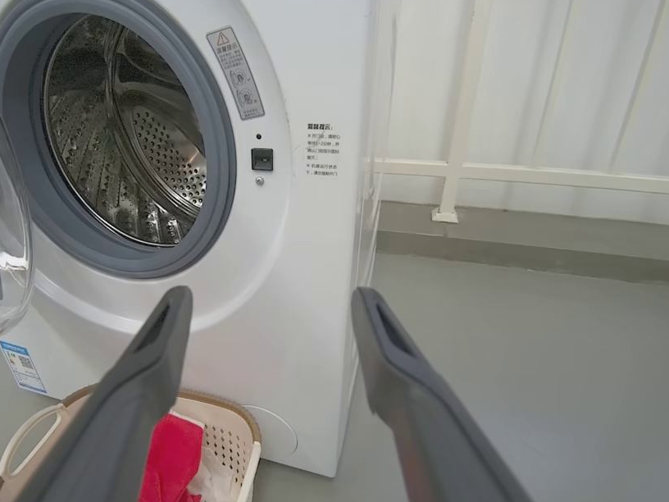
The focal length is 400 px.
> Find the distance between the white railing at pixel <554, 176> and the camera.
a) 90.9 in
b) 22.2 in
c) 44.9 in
c
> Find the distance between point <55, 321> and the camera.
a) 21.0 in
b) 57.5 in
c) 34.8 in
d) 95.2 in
a
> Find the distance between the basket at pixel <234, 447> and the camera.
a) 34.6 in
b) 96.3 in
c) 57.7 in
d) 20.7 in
d
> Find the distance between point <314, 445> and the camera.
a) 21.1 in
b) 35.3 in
a
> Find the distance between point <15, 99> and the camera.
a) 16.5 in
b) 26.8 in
a
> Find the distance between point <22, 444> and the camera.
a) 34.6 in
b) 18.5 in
b
